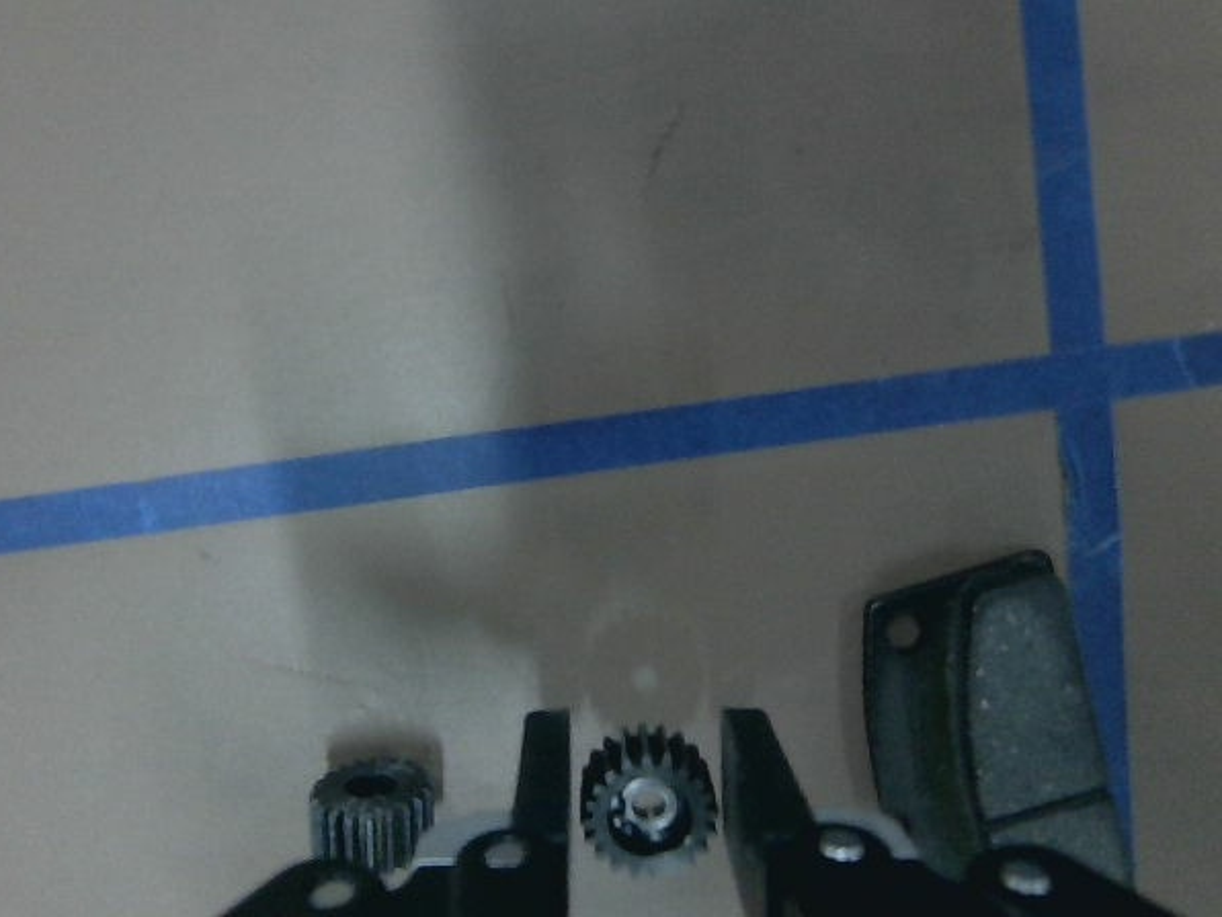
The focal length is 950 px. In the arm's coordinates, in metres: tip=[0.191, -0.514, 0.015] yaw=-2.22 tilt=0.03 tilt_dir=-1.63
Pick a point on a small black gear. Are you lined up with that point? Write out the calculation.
Small black gear: at (644, 784)
Where the gripper would land: (645, 769)
Gap right in the image: about -0.002 m
Gap up in the image: about 0.002 m
Image right, in the arm's axes = (cos(yaw), sin(yaw)) = (cos(-2.22), sin(-2.22)) = (-0.605, -0.797)
Image up, in the arm's axes = (-sin(yaw), cos(yaw)) = (0.797, -0.605)
Move = gap right * image right + gap up * image up = -0.002 * (-0.605, -0.797) + 0.002 * (0.797, -0.605) = (0.003, 0.000) m
New position = tip + move = (0.191, -0.514) + (0.003, 0.000) = (0.194, -0.514) m
Distance to move = sqrt(0.003^2 + 0.000^2) = 0.003 m
Lined up (within 0.02 m)? 0.003 < 0.02, so yes
